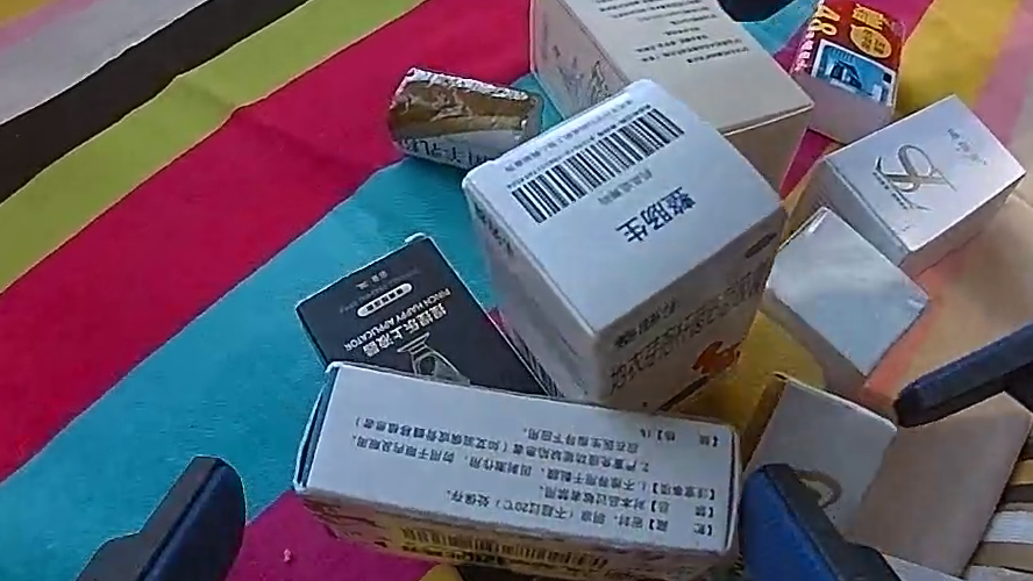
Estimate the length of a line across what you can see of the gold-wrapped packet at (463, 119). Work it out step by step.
True size ≈ 2.9 cm
Edges: (453, 166), (473, 79)
Size in the image = √((473 - 453)² + (166 - 79)²) = 89 px
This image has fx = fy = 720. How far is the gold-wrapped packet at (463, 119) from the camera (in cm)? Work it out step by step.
Depth = focal length × true size / size in the image = 720 × 2.9 / 89 = 23.5 cm
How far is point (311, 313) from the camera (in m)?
0.17
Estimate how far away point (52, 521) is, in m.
0.17
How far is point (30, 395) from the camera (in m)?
0.19
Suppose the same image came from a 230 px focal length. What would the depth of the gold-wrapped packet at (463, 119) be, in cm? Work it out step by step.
Depth = focal length × true size / size in the image = 230 × 2.9 / 89 = 7.5 cm
